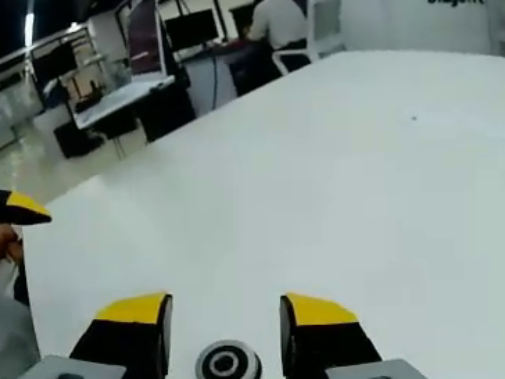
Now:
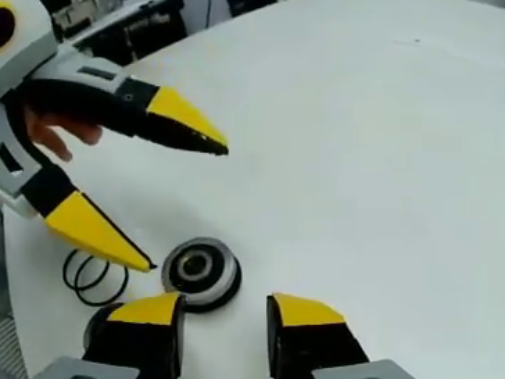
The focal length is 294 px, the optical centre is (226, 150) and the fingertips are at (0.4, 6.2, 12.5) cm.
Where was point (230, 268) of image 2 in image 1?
[253, 364]
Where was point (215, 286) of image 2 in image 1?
out of view
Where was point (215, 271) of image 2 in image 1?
[241, 368]
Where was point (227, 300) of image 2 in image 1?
out of view
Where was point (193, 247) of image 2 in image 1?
[221, 349]
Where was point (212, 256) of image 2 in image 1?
[238, 355]
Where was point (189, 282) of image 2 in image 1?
[219, 377]
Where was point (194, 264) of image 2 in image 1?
[223, 363]
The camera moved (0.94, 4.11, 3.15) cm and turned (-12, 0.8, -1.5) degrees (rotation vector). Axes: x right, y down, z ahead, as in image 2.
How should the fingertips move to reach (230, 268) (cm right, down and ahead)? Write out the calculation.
Match in image 1: (253, 364)
Lens distortion: too large to triangulate
Estimated depth ≈ 14.3 cm
Right of the camera ≈ 0.2 cm
Down from the camera ≈ 6.1 cm
From the fingertips = (right, down, depth) - fingertips = (0.2, 6.1, 14.3) - (0.4, 6.2, 12.5) = (-0.2, -0.1, 1.8) cm
Between the fingers? no
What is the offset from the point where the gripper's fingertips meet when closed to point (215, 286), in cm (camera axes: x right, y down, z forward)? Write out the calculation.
Match in image 1: out of view, so can't triangulate
Estimated depth ≈ 13.6 cm
Right of the camera ≈ -0.5 cm
Down from the camera ≈ 6.8 cm
From the fingertips = (right, down, depth) - fingertips = (-0.5, 6.8, 13.6) - (0.4, 6.2, 12.5) = (-0.9, 0.6, 1.1) cm
Between the fingers? maybe
